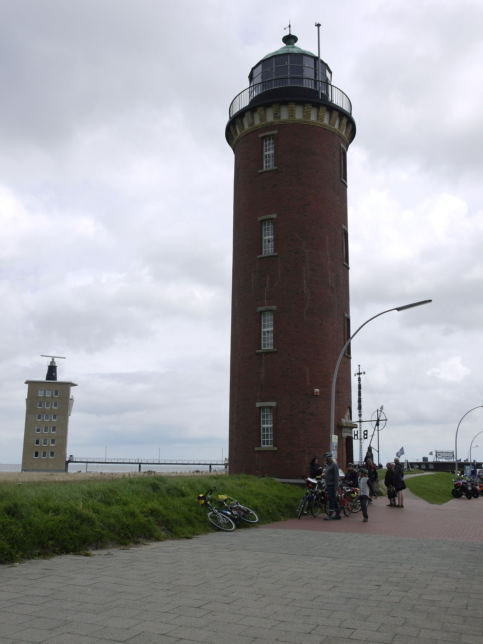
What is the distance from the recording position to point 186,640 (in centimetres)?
547

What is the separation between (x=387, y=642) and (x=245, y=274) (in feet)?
76.7

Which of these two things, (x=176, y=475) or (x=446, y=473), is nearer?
(x=176, y=475)

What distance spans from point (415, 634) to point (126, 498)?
8.57 metres

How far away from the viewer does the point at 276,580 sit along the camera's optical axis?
8242 millimetres

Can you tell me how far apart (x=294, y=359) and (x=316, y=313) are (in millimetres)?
2454

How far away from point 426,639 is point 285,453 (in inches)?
791

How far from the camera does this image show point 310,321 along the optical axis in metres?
26.8

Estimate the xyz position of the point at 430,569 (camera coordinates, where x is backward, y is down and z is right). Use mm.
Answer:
(-9500, 4081, 3125)

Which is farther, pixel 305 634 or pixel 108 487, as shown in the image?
pixel 108 487

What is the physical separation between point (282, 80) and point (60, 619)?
2916 cm

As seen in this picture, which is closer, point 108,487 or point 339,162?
point 108,487

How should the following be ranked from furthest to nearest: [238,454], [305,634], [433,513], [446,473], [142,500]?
[446,473], [238,454], [433,513], [142,500], [305,634]

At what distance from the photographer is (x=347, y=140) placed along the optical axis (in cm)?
3131

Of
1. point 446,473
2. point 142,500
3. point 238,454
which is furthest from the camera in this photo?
point 446,473

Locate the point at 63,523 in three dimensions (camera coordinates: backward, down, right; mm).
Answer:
(-10594, 3711, -3288)

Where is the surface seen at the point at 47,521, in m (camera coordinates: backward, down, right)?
(-10.36, 3.59, -3.50)

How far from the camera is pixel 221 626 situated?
5.93 m

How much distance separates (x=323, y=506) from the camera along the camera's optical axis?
1848cm

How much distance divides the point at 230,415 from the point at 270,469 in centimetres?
361

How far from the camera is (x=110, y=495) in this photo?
43.4 ft

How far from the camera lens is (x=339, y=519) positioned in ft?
57.0

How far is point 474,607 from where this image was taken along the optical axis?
6980 mm
